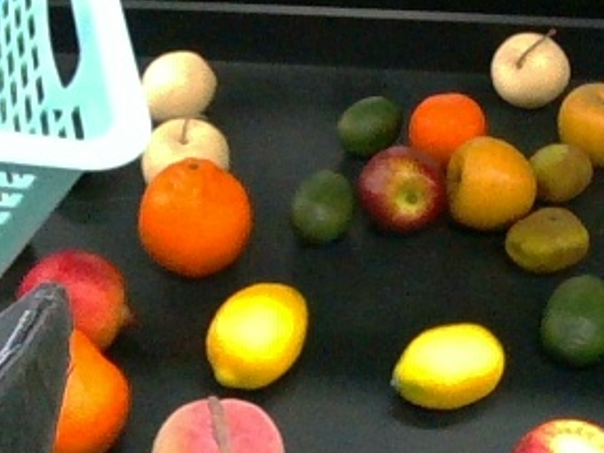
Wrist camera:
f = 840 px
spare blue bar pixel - No spare blue bar in this image.
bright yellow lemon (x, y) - (449, 365)
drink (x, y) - Not in the image.
